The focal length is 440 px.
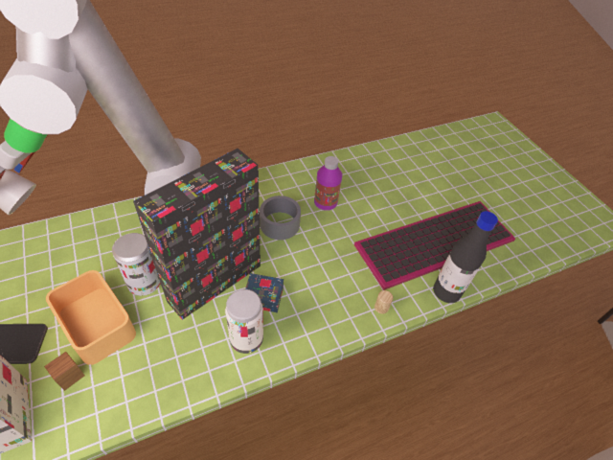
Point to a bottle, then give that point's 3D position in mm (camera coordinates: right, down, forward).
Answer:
(328, 184), at (48, -102, 991)

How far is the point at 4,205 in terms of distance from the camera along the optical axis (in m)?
0.829

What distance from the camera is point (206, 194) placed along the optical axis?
0.674 metres

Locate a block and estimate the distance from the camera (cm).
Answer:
[64,371], 71.7 cm

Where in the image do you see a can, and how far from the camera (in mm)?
(136, 264), 794 mm

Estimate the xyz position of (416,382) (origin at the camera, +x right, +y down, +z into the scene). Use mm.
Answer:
(377, 525, 1517)

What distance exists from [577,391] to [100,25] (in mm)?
1753

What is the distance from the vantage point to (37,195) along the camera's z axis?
76.97 inches

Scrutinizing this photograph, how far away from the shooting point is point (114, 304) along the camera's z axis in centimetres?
85.4

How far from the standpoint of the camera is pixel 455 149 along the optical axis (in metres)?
1.240

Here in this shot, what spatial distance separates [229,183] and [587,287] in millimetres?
1743

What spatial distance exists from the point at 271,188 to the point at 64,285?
19.66 inches

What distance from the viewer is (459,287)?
86.6cm

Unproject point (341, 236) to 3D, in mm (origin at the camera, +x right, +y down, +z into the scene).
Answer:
(80, 14, 1008)

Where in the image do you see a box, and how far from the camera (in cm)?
[266,290], 85.7 cm

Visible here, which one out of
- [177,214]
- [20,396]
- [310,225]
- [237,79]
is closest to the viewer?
[177,214]

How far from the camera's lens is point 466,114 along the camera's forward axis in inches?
101.81

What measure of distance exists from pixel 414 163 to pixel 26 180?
90.2 centimetres

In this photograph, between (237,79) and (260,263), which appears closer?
(260,263)

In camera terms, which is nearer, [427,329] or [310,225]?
[310,225]

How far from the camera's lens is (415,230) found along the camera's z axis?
3.317 feet
